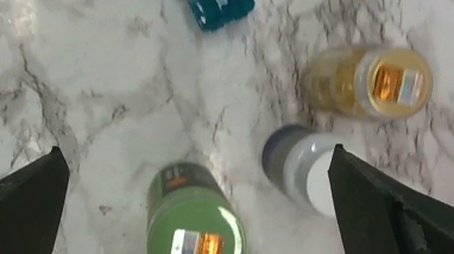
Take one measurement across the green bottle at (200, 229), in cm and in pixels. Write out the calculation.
Real span: about 4.6 cm
Edge pixels: (147, 229), (241, 229)
Span in the image = 241 - 147 = 94 px
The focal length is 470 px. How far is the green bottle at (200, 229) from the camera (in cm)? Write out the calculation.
Distance = focal length * real span / span in the image = 470 * 4.6 / 94 = 23.0 cm
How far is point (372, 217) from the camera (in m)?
0.11
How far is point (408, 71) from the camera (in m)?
0.25
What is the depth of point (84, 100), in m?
0.32
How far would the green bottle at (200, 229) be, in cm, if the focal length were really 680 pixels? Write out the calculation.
Distance = focal length * real span / span in the image = 680 * 4.6 / 94 = 33.3 cm
